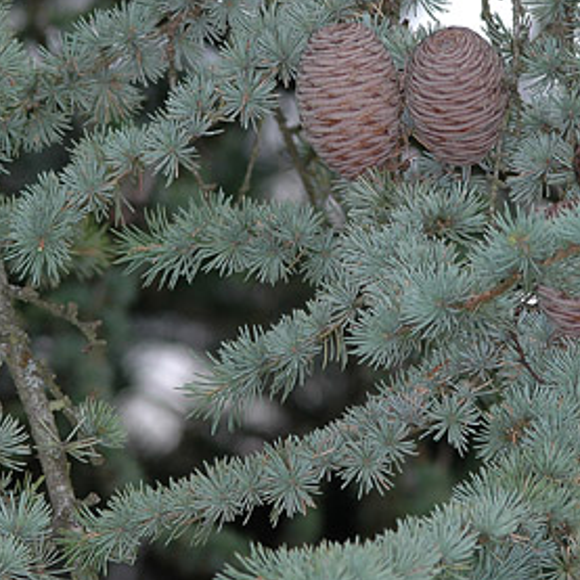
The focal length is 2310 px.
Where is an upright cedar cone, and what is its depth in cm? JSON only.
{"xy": [350, 99], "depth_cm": 110.4}
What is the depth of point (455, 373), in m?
1.05
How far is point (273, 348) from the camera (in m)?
1.09
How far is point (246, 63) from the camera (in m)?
1.14
